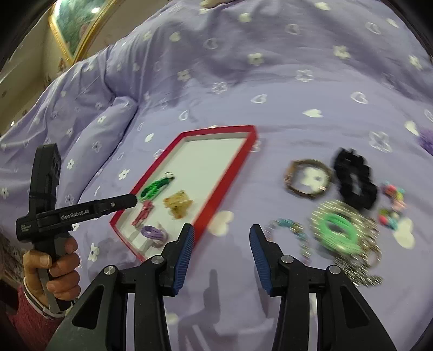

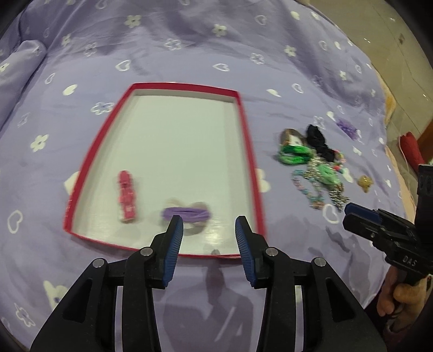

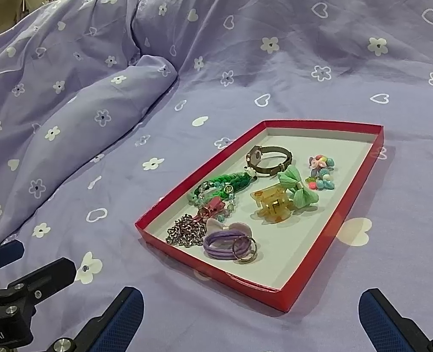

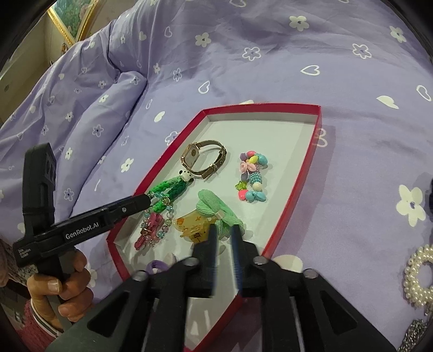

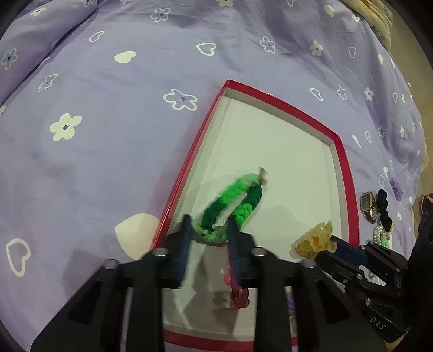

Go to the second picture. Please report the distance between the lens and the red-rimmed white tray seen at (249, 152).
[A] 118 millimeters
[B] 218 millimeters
[B]
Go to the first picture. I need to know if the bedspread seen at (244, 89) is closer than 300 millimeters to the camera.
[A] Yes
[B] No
[B]
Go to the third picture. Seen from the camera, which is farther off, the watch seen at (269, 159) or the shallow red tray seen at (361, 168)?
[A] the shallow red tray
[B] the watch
[B]
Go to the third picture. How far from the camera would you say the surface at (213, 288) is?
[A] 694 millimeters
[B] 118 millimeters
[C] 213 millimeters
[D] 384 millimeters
[C]
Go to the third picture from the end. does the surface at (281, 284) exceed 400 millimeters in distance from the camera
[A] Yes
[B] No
[B]
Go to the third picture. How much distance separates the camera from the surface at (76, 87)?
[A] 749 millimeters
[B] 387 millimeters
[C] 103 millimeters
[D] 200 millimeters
[A]
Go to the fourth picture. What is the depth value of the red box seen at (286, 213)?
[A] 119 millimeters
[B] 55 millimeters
[A]
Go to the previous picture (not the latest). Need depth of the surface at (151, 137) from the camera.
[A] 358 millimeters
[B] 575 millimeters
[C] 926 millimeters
[A]
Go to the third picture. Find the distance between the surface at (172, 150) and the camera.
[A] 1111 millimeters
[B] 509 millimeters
[B]
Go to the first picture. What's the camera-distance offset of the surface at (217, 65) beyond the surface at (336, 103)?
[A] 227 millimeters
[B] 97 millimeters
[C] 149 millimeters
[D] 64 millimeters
[C]
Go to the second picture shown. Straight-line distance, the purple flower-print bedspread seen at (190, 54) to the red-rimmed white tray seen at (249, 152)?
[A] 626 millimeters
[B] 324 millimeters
[B]
